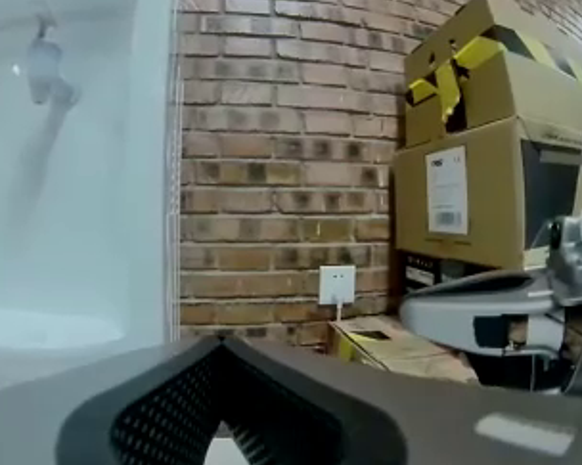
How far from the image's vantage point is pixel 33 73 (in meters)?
0.129

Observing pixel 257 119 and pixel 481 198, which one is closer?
pixel 481 198

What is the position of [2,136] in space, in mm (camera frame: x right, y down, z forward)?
(-242, -77, 159)

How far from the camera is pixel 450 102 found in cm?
49.4

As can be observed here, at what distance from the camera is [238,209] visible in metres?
0.606

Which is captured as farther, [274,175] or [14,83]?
[274,175]

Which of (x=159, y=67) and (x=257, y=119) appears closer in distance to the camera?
(x=159, y=67)

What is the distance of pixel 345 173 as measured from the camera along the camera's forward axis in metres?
0.669

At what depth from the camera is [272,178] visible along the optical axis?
622mm

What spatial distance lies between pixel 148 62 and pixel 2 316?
0.244m

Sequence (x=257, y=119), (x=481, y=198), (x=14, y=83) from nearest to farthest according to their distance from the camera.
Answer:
1. (x=14, y=83)
2. (x=481, y=198)
3. (x=257, y=119)

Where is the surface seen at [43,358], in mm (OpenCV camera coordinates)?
(-180, 105, 162)

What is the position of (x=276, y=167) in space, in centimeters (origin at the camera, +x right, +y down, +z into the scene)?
(-2.9, -14.2, 62.2)

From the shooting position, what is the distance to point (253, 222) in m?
0.618

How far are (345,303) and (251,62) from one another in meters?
0.597

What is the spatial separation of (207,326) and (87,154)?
50.4 cm

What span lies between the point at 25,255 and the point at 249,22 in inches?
26.54

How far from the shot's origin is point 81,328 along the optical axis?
18.3 cm

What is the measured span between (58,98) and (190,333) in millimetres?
548

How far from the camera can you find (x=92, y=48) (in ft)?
0.579

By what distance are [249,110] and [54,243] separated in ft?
1.673

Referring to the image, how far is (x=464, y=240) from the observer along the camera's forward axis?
1.637 feet

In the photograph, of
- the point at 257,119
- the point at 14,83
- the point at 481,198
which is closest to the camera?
the point at 14,83
